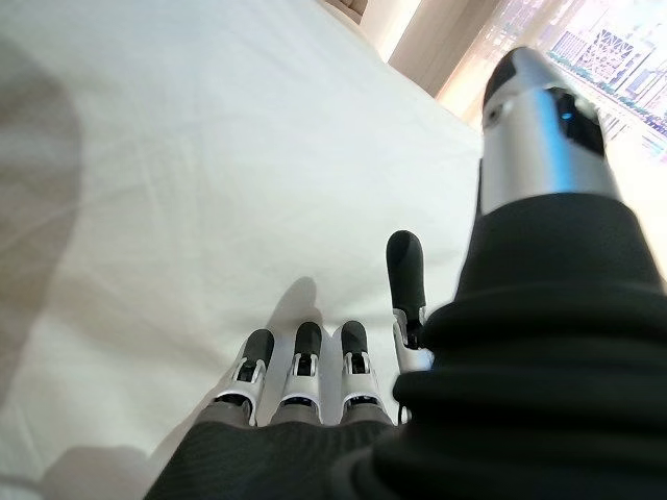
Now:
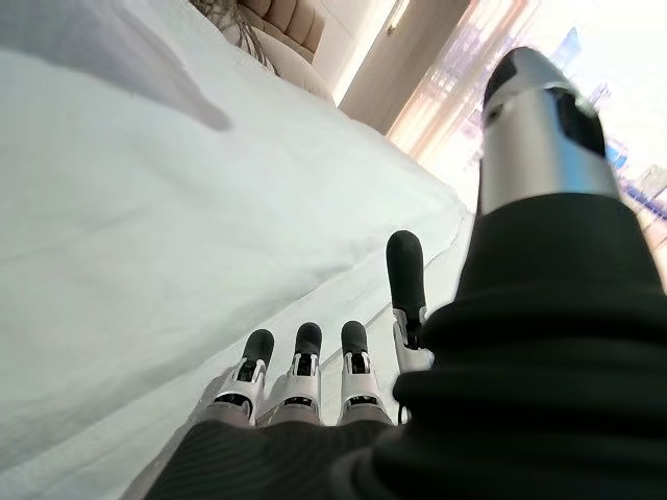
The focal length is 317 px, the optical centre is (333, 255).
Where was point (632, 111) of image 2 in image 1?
out of view
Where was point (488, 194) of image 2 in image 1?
on the gripper
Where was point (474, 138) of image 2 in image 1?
hidden
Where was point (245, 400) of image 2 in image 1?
on the gripper
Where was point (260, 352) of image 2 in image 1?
on the gripper
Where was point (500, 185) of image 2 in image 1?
on the gripper
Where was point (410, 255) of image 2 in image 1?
on the gripper
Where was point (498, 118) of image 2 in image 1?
on the gripper
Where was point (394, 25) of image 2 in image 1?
out of view
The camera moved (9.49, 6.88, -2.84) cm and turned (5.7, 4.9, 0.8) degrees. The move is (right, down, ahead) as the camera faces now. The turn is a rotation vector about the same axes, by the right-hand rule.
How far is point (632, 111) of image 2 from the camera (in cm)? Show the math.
In image 1: out of view, so can't triangulate
Depth ≈ 207.7 cm
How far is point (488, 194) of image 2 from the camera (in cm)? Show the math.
In image 1: it moves with the camera, so can't triangulate
Depth ≈ 6.4 cm
